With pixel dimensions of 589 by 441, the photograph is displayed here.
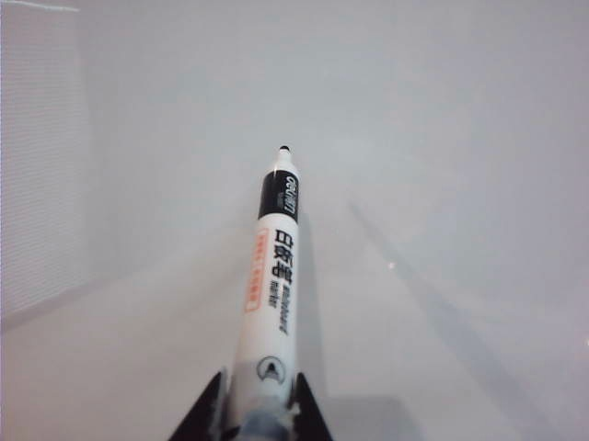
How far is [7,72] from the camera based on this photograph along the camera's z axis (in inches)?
11.20

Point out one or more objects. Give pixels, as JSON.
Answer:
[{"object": "whiteboard", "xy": [441, 138]}, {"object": "marker pen", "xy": [273, 277]}]
